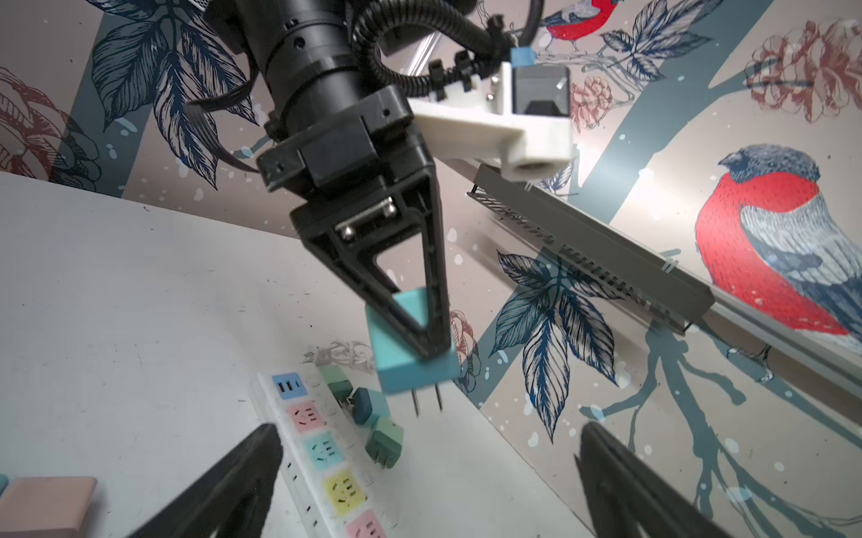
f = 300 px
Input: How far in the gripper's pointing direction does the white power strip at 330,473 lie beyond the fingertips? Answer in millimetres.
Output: Estimated 117 mm.
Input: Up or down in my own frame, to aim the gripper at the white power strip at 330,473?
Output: Move down.
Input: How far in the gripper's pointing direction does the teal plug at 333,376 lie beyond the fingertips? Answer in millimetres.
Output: Estimated 248 mm.
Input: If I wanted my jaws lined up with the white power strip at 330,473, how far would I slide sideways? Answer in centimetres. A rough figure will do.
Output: About 9 cm to the left, I think.
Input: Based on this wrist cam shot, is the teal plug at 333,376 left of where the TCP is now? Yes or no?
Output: Yes.
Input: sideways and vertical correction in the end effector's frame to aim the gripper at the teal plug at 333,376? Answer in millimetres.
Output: Move 129 mm to the left and 231 mm down.
